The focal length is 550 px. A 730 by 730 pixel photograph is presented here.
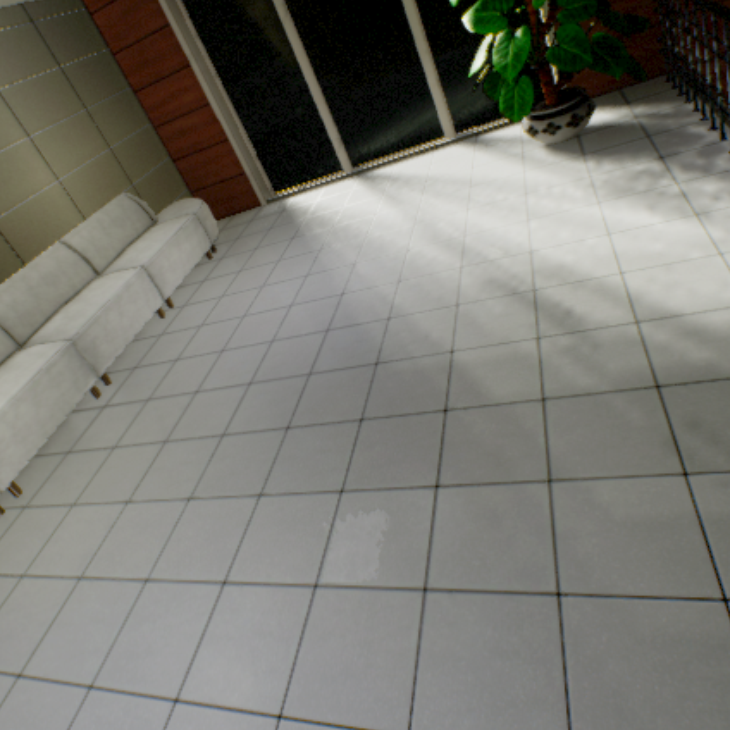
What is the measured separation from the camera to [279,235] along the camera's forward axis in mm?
6281

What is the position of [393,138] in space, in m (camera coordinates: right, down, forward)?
(0.35, -2.88, 6.73)

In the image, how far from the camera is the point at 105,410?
4524mm

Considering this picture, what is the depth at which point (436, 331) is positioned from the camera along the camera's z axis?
3676 millimetres

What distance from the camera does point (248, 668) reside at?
2.37m

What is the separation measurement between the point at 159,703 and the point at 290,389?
188 centimetres

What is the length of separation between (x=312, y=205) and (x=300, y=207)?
0.70 feet

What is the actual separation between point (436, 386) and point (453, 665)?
1487 millimetres

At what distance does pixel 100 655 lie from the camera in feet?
8.77

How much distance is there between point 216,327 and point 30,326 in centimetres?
169

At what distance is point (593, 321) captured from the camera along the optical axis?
321 centimetres

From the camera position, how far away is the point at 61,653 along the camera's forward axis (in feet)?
9.07

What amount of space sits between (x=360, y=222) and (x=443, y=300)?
6.79 ft

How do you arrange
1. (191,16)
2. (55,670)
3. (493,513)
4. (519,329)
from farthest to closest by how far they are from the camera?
(191,16)
(519,329)
(55,670)
(493,513)

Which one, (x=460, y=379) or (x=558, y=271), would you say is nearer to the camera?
(x=460, y=379)

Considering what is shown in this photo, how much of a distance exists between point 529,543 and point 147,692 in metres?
1.72

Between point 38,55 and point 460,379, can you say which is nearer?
point 460,379

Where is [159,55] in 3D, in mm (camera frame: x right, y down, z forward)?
(-2597, -3907, 6353)

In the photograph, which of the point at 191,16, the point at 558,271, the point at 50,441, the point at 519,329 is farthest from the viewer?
the point at 191,16

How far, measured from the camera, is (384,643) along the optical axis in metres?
2.26

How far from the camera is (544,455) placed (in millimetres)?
2644

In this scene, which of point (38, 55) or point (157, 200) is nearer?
point (38, 55)

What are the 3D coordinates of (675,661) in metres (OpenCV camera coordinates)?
(0.94, 0.89, 1.90)
